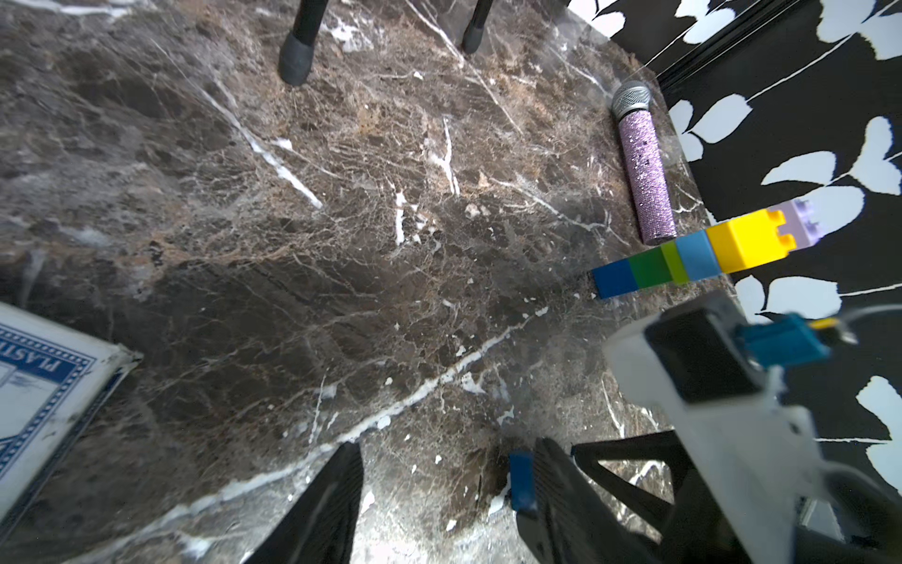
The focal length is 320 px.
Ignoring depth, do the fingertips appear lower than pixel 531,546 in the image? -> no
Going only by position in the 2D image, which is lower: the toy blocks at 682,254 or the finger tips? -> the finger tips
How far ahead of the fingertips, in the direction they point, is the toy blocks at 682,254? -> 15.1 cm
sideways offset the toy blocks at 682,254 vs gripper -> right 17.7 cm
